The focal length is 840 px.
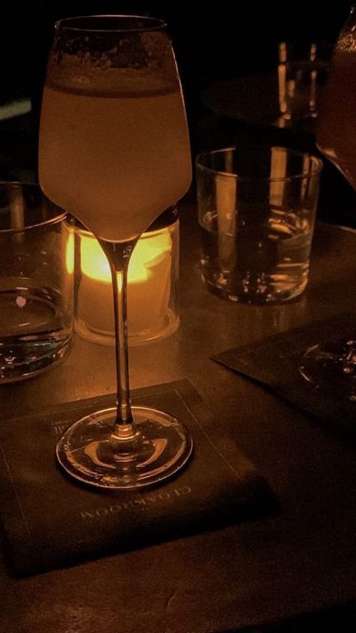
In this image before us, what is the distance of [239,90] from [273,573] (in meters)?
1.70

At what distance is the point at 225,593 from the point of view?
19.8 inches

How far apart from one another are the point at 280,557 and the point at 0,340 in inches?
13.3

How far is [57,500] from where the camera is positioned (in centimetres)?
58

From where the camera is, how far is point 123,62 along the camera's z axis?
0.57 meters

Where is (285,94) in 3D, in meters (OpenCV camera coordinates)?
(0.25, -0.51, 1.90)

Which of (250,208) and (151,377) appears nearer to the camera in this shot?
(151,377)

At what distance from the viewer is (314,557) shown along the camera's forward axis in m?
0.53

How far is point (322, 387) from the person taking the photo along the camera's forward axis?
0.72 metres

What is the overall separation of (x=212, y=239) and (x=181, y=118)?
305 millimetres

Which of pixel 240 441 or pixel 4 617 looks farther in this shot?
pixel 240 441

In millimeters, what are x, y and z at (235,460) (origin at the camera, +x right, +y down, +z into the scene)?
(42, 103, 614)

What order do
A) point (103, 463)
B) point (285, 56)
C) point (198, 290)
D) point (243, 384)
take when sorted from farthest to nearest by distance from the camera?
point (285, 56) → point (198, 290) → point (243, 384) → point (103, 463)

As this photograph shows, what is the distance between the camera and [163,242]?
838 millimetres

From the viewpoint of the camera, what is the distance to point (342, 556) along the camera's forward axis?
528 mm

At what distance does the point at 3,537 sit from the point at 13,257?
1.04 feet

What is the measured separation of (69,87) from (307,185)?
38 centimetres

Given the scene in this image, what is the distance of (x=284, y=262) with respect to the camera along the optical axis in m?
0.90

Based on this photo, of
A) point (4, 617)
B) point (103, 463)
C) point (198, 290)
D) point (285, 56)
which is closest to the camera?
point (4, 617)

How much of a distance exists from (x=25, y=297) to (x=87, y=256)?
75 mm

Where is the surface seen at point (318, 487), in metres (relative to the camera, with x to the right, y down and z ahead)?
(0.10, 0.12, 0.59)

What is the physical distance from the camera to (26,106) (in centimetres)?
442

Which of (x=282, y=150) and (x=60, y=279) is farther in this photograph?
(x=282, y=150)
